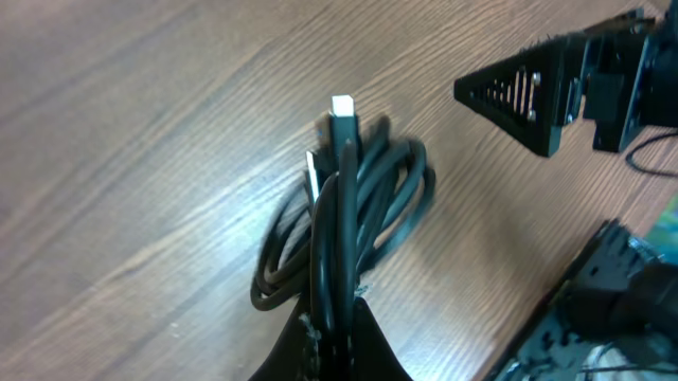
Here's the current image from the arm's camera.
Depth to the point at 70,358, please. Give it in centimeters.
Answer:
Depth: 33.2 cm.
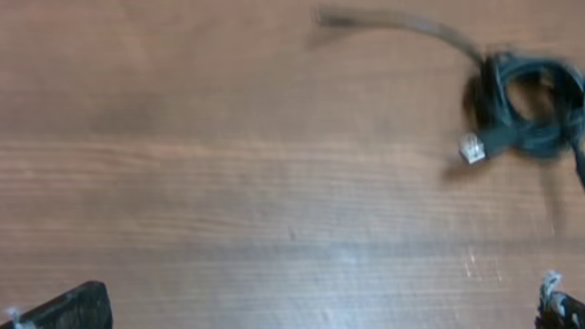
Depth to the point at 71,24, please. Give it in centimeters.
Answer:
Depth: 33.1 cm.
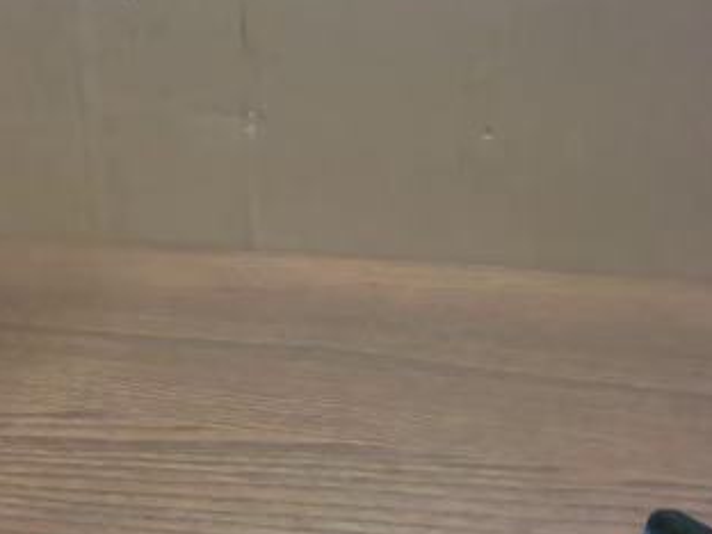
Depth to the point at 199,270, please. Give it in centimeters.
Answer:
Depth: 61.2 cm.
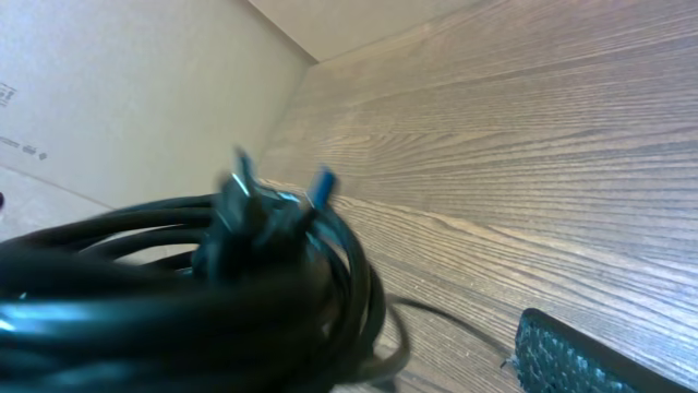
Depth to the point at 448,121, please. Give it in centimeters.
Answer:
Depth: 51.1 cm.
